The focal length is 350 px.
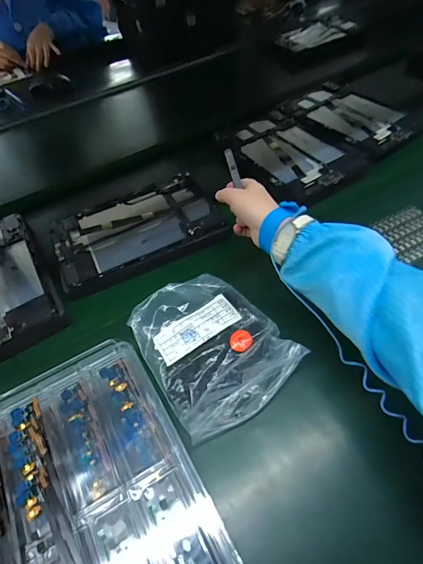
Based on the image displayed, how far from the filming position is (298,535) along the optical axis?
0.964ft

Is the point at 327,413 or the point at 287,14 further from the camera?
the point at 287,14

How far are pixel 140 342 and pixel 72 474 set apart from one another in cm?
14.2

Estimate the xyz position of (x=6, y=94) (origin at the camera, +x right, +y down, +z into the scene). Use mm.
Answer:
(-483, -443, 819)

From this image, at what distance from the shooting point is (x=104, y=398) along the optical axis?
0.345 meters

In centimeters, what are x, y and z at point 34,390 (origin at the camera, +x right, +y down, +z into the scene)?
(-17.8, 10.9, 34.9)

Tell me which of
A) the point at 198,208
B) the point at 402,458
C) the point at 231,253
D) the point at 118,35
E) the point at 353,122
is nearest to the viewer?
the point at 402,458

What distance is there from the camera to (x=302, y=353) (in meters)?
0.357

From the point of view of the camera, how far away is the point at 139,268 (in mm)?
469

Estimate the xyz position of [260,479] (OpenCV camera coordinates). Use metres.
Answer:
(0.044, 0.181, 0.317)

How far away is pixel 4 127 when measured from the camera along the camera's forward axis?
32.93 inches

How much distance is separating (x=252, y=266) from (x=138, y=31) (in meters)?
0.772

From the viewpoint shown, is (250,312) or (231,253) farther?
(231,253)

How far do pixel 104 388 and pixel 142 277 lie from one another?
0.522 feet

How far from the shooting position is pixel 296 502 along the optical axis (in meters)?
0.307

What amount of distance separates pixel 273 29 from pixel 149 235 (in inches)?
35.27

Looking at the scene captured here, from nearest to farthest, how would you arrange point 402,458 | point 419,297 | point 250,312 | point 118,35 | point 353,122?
point 419,297, point 402,458, point 250,312, point 353,122, point 118,35

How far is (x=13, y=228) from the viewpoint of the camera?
1.745ft

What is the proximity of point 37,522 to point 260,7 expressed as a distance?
127.5 cm

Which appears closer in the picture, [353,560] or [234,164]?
[353,560]

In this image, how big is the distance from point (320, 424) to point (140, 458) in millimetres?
172

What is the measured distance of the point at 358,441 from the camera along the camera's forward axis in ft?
1.062

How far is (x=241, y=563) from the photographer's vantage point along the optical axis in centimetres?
28.0
